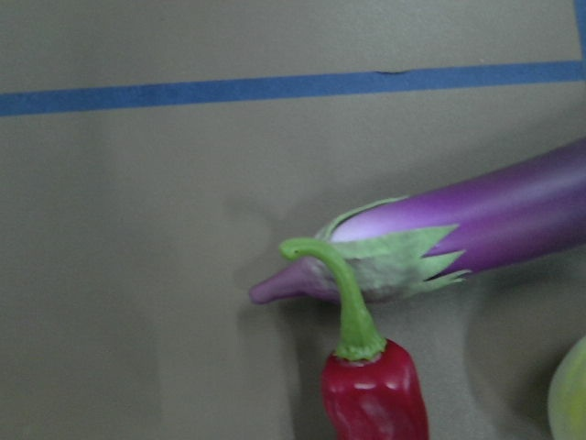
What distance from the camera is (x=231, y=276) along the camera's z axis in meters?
0.18

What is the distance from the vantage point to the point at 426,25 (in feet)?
0.65

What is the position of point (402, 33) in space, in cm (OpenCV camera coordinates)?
(5.0, -8.7, 19.6)

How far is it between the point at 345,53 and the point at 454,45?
5.1cm

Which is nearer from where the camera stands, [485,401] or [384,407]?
[384,407]

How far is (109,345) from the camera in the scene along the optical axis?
7.01 inches

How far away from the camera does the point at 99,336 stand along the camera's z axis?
17.8 cm

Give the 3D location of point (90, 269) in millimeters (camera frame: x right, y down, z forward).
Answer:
(-86, 20, 180)

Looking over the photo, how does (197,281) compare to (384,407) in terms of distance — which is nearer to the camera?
(384,407)

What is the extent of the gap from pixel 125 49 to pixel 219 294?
116mm

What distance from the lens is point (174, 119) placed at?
187 millimetres

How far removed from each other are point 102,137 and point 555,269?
0.21 m

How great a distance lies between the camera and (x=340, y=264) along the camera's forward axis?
0.15 m

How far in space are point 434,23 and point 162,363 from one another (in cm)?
19.5

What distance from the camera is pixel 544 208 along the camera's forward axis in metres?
0.16

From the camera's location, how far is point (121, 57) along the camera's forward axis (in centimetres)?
18.8

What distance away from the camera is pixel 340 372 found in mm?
149

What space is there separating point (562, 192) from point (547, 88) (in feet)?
0.22

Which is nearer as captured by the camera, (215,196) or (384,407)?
(384,407)

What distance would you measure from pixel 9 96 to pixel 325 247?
0.15m

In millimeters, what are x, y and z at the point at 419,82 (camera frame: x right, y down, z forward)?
(58, -64, 195)
